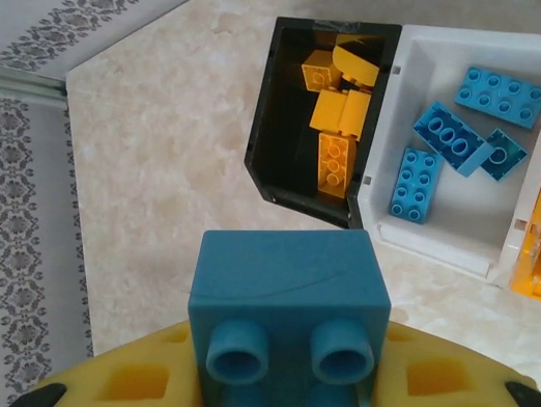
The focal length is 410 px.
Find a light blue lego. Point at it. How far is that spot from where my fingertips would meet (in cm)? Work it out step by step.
Where the fingertips would meet: at (277, 339), depth ≈ 9.3 cm
Light blue lego: at (421, 165), depth ≈ 36.1 cm
Ahead = object depth - fingertip depth = 36.1 - 9.3 = 26.8 cm
Right of the fingertips ≈ 12.9 cm
Down from the fingertips ≈ -5.3 cm
Total distance = sqrt(ahead^2 + right^2 + down^2) = sqrt(26.8^2 + 12.9^2 + (-5.3)^2) = 30.2 cm
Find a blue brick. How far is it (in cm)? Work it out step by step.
Position in the image: (444, 131)
Opposite edges: (439, 153), (466, 124)
Size in the image = sqrt((466 - 439)^2 + (153 - 124)^2) = 40 px
True size ≈ 3.1 cm
Distance = focal length * true size / size in the image = 410 * 3.1 / 40 = 31.8 cm
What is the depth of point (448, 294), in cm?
37.0
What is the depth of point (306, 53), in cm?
41.5
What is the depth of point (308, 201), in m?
0.40
